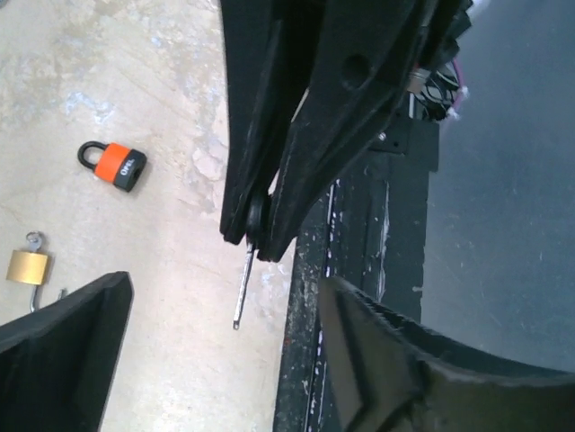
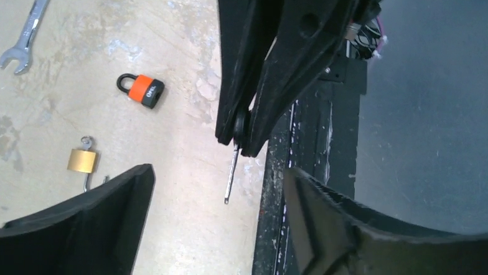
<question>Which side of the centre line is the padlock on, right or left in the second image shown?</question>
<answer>Left.</answer>
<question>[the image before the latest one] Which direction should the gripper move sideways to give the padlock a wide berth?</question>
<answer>Right.</answer>
